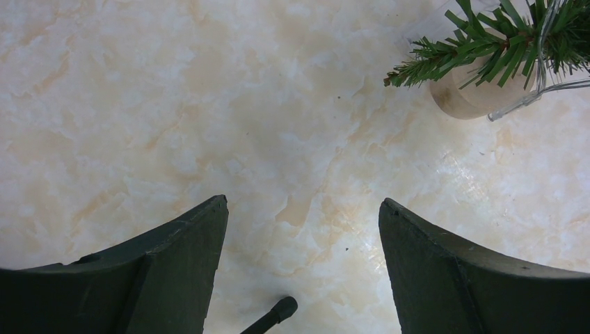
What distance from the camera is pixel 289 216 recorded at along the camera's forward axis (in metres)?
0.317

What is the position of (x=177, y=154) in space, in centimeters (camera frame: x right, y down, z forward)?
(-13.1, -1.4, 32.1)

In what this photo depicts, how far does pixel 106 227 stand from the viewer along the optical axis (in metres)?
0.323

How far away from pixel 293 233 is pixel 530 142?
0.264 m

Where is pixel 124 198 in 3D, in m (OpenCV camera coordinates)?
(-0.190, 0.034, 0.323)

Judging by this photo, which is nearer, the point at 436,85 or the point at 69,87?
the point at 436,85

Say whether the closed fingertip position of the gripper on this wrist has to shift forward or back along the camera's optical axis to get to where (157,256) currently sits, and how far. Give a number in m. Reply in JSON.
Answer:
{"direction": "back", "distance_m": 0.068}

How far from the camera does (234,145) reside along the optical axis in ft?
1.047

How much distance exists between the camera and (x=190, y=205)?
1.051 feet

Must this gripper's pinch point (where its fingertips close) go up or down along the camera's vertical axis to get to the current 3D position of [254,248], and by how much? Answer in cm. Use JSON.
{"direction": "down", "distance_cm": 6.6}

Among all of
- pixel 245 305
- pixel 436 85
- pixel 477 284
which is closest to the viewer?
pixel 477 284

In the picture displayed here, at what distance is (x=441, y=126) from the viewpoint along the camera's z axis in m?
0.312

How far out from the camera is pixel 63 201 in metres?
0.325

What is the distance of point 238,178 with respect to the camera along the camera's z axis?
0.319m

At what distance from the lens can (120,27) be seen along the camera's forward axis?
1.061 feet

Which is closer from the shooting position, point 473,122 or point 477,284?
point 477,284

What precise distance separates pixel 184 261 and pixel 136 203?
0.862 ft

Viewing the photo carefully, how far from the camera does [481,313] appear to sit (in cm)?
6.3

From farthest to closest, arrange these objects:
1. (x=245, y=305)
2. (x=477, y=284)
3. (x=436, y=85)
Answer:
1. (x=245, y=305)
2. (x=436, y=85)
3. (x=477, y=284)

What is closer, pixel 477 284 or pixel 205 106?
pixel 477 284

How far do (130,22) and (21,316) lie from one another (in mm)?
359

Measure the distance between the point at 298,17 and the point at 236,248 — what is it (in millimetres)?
254

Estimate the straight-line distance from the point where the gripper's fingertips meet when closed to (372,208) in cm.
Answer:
18.3

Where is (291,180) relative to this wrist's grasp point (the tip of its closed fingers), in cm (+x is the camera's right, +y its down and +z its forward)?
(-0.8, -0.5, 16.8)

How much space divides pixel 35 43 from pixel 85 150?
131 millimetres

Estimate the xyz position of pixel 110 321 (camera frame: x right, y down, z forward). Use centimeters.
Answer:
(-4.0, 3.3, 6.3)

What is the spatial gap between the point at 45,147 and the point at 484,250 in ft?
1.352
